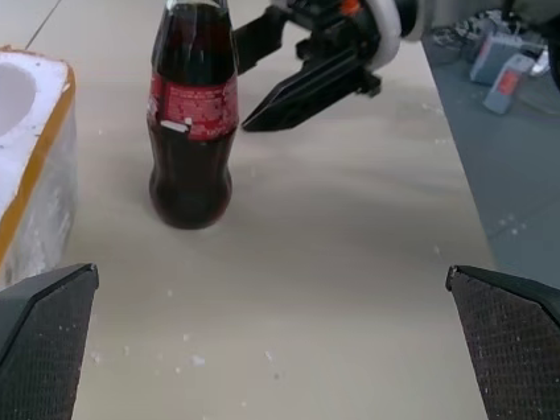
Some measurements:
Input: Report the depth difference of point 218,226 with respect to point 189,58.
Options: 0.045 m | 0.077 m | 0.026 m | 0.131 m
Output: 0.077 m
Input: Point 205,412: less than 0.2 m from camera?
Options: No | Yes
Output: No
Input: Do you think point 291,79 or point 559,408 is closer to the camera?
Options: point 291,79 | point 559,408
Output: point 559,408
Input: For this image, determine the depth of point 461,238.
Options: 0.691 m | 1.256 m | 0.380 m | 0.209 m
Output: 0.380 m
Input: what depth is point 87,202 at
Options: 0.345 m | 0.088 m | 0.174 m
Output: 0.345 m
